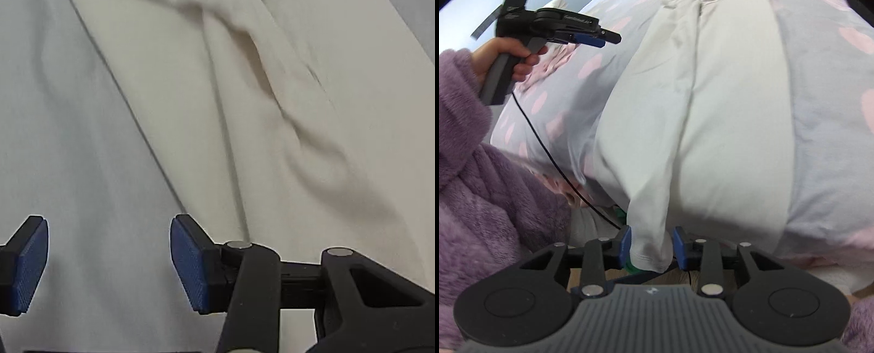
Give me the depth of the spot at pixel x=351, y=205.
24.6 centimetres.

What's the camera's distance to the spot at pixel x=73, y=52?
23.4 centimetres.

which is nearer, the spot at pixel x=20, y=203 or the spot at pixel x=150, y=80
The spot at pixel x=20, y=203.

